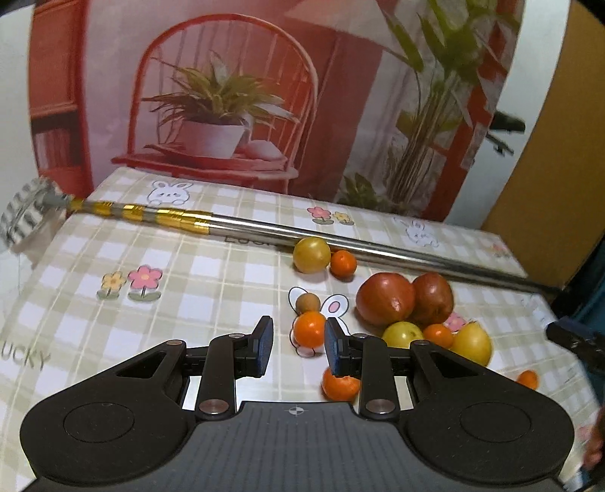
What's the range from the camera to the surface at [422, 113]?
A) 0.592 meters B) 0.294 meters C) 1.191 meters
A

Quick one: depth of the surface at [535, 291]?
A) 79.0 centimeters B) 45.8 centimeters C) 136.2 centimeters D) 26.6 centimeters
B

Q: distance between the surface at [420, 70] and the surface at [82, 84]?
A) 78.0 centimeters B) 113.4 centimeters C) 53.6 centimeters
A

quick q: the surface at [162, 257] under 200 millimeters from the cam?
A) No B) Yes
A

